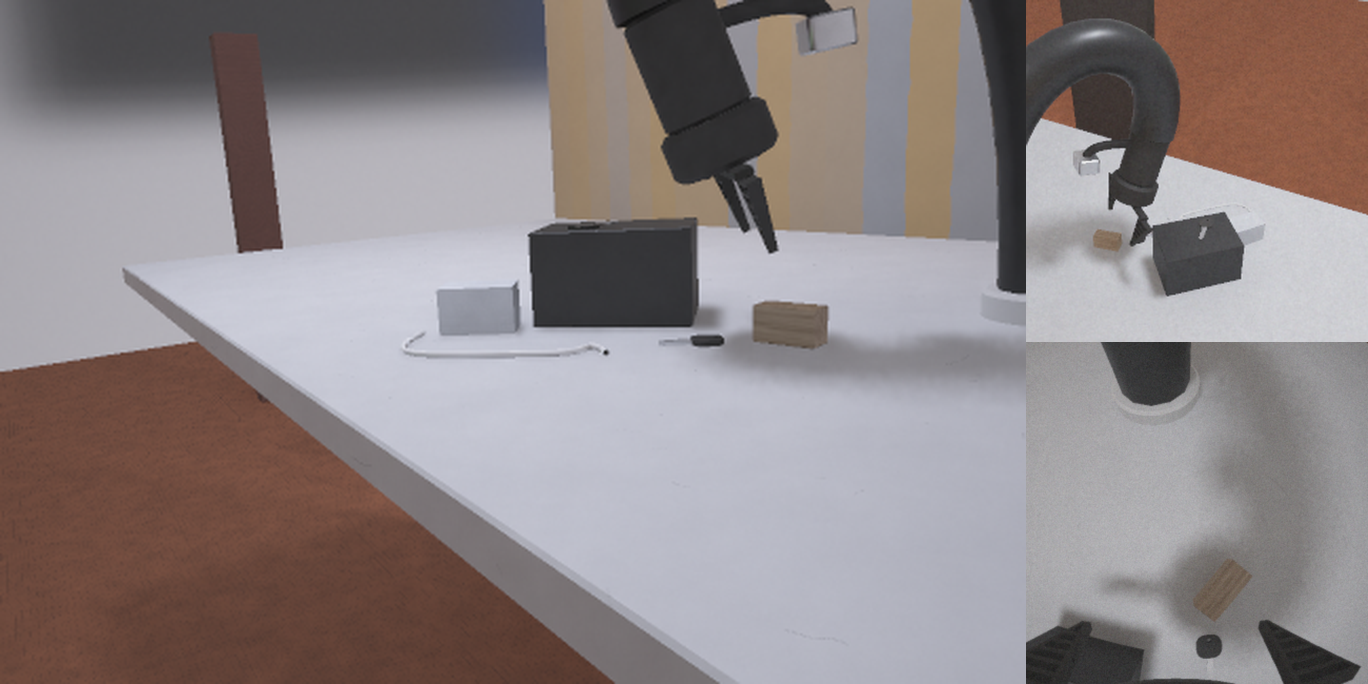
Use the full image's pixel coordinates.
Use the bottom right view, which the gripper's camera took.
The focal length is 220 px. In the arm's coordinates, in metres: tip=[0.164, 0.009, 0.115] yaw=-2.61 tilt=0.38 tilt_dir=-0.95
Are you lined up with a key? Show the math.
Key: pixel (1209, 651)
Going straight down, the gripper lands at: (1178, 603)
Offset right in the picture ~ 0.027 m
Offset up in the picture ~ -0.043 m
Picture right, in the arm's axes = (cos(yaw), sin(yaw)) = (cos(-2.61), sin(-2.61)) = (-0.862, -0.507)
Picture up, in the arm's axes = (-sin(yaw), cos(yaw)) = (0.507, -0.862)
Move = offset right * picture right + offset up * picture up = 0.027 * (-0.862, -0.507) + (-0.043) * (0.507, -0.862) = (-0.045, 0.023) m
New position = tip + move = (0.164, 0.009) + (-0.045, 0.023) = (0.119, 0.032) m
Length of the move = sqrt((-0.045)**2 + 0.023**2) = 0.051 m
Lined up (within 0.02 m)? 0.051 >= 0.02, so no
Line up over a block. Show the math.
Block: pixel (1222, 589)
Going straight down, the gripper lands at: (1178, 603)
Offset right in the picture ~ 0.033 m
Offset up in the picture ~ 0.017 m
Picture right, in the arm's axes = (cos(yaw), sin(yaw)) = (cos(-2.61), sin(-2.61)) = (-0.862, -0.507)
Picture up, in the arm's axes = (-sin(yaw), cos(yaw)) = (0.507, -0.862)
Move = offset right * picture right + offset up * picture up = 0.033 * (-0.862, -0.507) + 0.017 * (0.507, -0.862) = (-0.020, -0.031) m
New position = tip + move = (0.164, 0.009) + (-0.020, -0.031) = (0.144, -0.022) m
Length of the move = sqrt((-0.020)**2 + (-0.031)**2) = 0.037 m
Lined up already (within 0.02 m)? 0.037 >= 0.02, so no
